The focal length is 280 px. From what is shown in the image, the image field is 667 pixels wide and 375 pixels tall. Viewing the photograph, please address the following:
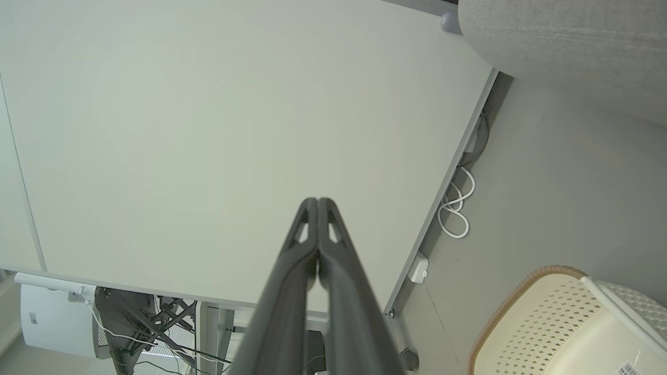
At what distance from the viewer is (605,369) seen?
1.310 ft

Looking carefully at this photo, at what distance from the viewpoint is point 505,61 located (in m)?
0.33

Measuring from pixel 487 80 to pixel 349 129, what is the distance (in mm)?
354

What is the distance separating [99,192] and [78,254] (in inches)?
10.37

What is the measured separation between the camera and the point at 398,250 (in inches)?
35.95

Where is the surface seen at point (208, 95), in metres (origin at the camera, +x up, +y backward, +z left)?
(0.217, -0.650, 0.297)

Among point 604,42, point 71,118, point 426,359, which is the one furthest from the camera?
point 426,359

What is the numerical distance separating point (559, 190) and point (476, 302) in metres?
0.34

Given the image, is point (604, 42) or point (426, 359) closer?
point (604, 42)

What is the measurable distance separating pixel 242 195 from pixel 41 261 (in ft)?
2.39

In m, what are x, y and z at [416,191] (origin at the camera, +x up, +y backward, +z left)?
(-0.012, -0.819, -0.237)

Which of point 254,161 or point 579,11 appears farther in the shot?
point 254,161

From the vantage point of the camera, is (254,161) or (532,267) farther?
(254,161)

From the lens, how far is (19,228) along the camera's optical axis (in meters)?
0.77

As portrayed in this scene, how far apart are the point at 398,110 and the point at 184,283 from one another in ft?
2.81

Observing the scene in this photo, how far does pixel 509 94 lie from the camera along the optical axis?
71.9 cm

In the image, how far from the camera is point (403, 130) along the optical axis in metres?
0.73

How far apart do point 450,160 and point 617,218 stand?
1.262 feet

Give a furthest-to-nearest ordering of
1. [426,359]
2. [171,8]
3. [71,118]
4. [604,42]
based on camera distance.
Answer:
1. [426,359]
2. [71,118]
3. [171,8]
4. [604,42]

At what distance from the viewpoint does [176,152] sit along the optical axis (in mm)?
705

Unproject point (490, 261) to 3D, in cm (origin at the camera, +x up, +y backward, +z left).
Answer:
(-18.2, -69.1, -37.9)

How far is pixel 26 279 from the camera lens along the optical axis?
897 mm

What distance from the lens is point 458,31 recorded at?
0.64m
